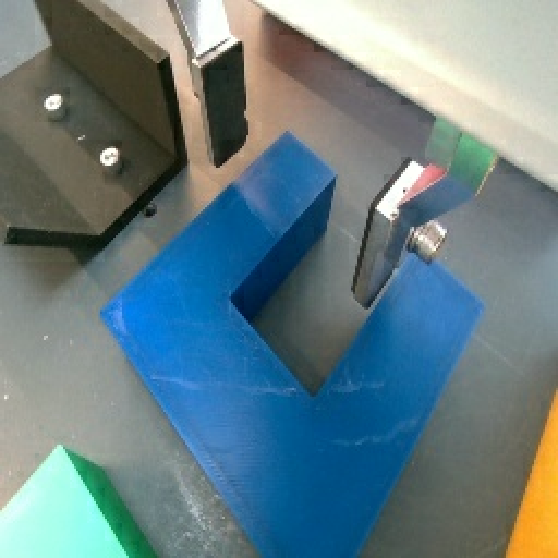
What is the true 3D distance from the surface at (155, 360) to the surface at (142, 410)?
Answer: 3.3 cm
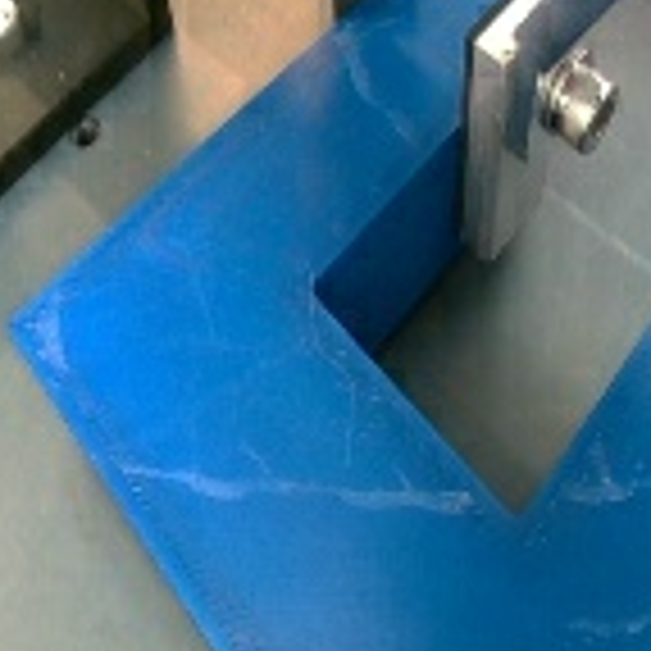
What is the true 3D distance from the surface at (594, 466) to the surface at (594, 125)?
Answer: 4.4 cm
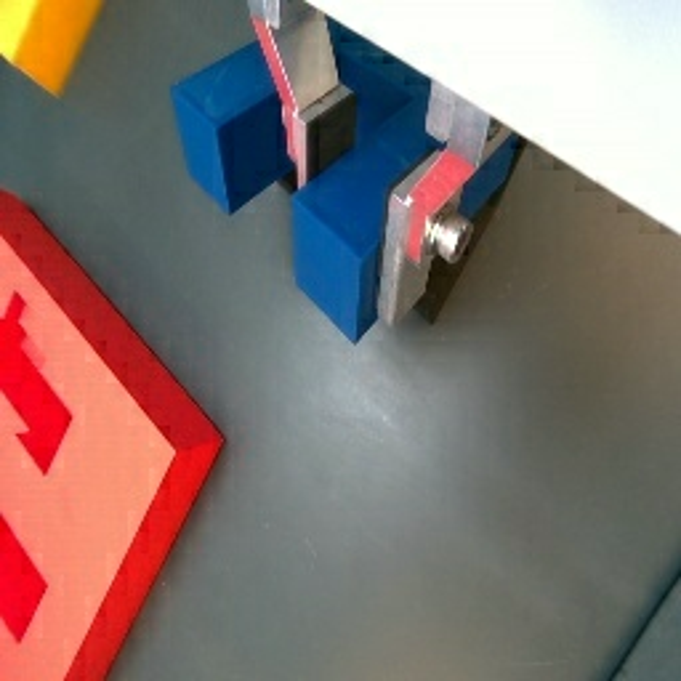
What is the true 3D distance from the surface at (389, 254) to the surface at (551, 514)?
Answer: 16.0 cm
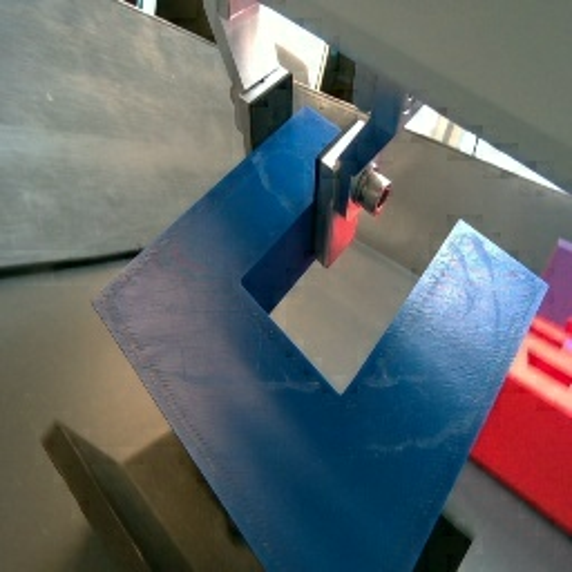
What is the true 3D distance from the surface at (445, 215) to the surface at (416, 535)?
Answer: 48.4 cm
